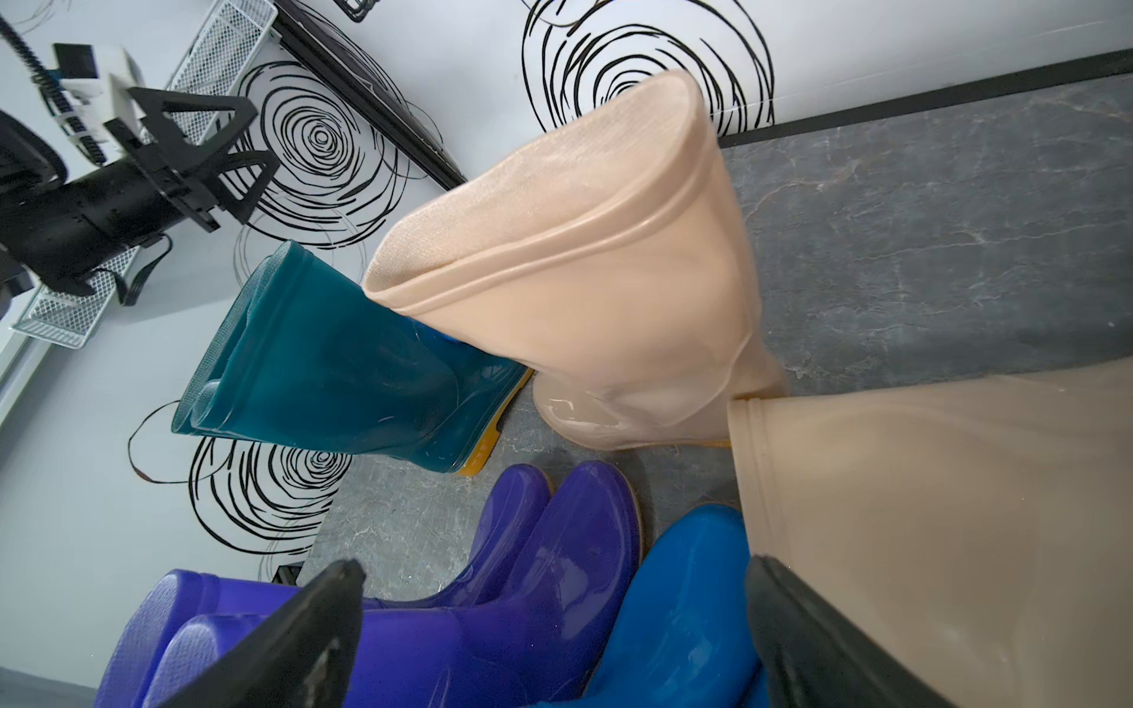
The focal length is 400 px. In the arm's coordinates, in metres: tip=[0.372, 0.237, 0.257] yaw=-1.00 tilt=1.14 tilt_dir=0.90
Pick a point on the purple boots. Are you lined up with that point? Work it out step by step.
Purple boots: pixel (520, 588)
Spot straight below the gripper: (767, 609)
Offset right in the picture ≈ -0.157 m
Offset up in the picture ≈ 0.012 m
Picture right, in the arm's axes = (cos(yaw), sin(yaw)) = (cos(-1.00), sin(-1.00)) = (0.540, -0.841)
Picture up, in the arm's axes = (-sin(yaw), cos(yaw)) = (0.841, 0.540)
Move = offset right × picture right + offset up × picture up = -0.157 × (0.540, -0.841) + 0.012 × (0.841, 0.540) = (-0.075, 0.139) m
Target = tip + move = (0.372, 0.237) + (-0.075, 0.139) = (0.297, 0.376) m
Distance to move = √((-0.075)² + 0.139²) = 0.158 m
Lined up (within 0.02 m)? 0.158 ≥ 0.02, so no
